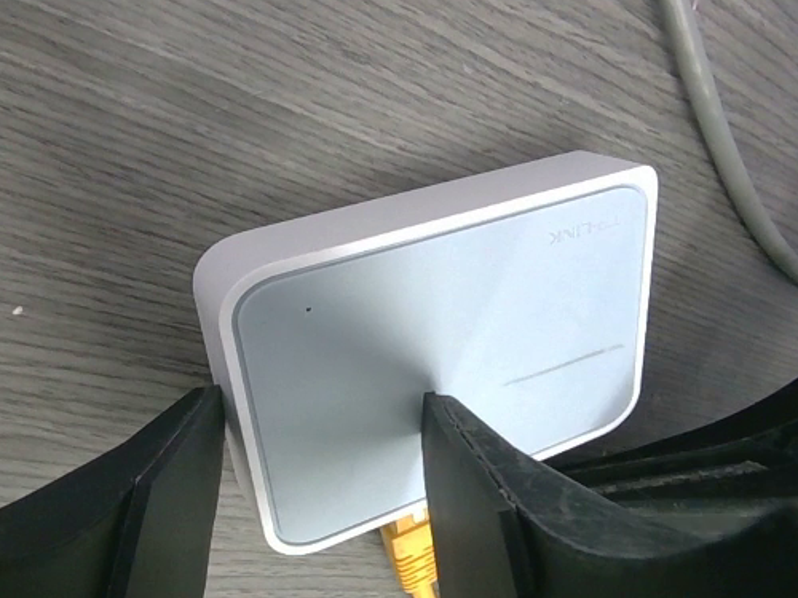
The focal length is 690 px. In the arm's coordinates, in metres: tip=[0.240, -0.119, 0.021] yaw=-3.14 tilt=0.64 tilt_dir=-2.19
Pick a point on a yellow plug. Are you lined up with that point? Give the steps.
Yellow plug: pixel (409, 542)
Where the gripper would land if it went straight down: (316, 409)
Error right in the image ≈ 0.027 m
Error up in the image ≈ -0.045 m
Image right, in the arm's axes = (cos(yaw), sin(yaw)) = (cos(-3.14), sin(-3.14)) = (-1.000, -0.002)
Image up, in the arm's axes = (-sin(yaw), cos(yaw)) = (0.002, -1.000)
Move = error right · image right + error up · image up = 0.027 · (-1.000, -0.002) + (-0.045) · (0.002, -1.000) = (-0.027, 0.045) m
Goal = tip + move = (0.240, -0.119) + (-0.027, 0.045) = (0.213, -0.074) m
Distance to move = √((-0.027)² + 0.045²) = 0.052 m
Lined up (within 0.02 m)? 0.052 ≥ 0.02, so no
